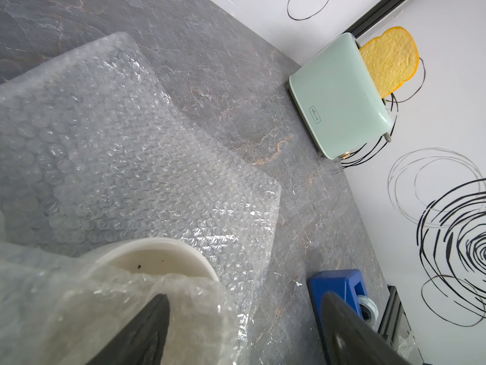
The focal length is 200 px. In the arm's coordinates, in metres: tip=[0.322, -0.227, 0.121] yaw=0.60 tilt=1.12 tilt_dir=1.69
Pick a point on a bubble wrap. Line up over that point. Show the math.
Bubble wrap: at (96, 142)
Where the gripper would land: (146, 296)
Offset right in the image ~ -0.067 m
Offset up in the image ~ 0.113 m
Image right, in the arm's axes = (cos(yaw), sin(yaw)) = (cos(0.60), sin(0.60)) = (0.825, 0.565)
Image up, in the arm's axes = (-sin(yaw), cos(yaw)) = (-0.565, 0.825)
Move = offset right * image right + offset up * image up = -0.067 * (0.825, 0.565) + 0.113 * (-0.565, 0.825) = (-0.119, 0.055) m
Goal = tip + move = (0.322, -0.227) + (-0.119, 0.055) = (0.203, -0.172) m
Distance to move = sqrt((-0.119)**2 + 0.055**2) = 0.131 m
Lined up before moving (within 0.02 m)? 0.131 >= 0.02, so no
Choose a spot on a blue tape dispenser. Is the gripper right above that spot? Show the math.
Blue tape dispenser: at (339, 284)
Where the gripper would land: (146, 296)
Offset right in the image ~ 0.268 m
Offset up in the image ~ 0.013 m
Image right, in the arm's axes = (cos(yaw), sin(yaw)) = (cos(0.60), sin(0.60)) = (0.825, 0.565)
Image up, in the arm's axes = (-sin(yaw), cos(yaw)) = (-0.565, 0.825)
Move = offset right * image right + offset up * image up = 0.268 * (0.825, 0.565) + 0.013 * (-0.565, 0.825) = (0.214, 0.162) m
Goal = tip + move = (0.322, -0.227) + (0.214, 0.162) = (0.536, -0.065) m
Distance to move = sqrt(0.214**2 + 0.162**2) = 0.268 m
Lined up (within 0.02 m)? 0.268 >= 0.02, so no
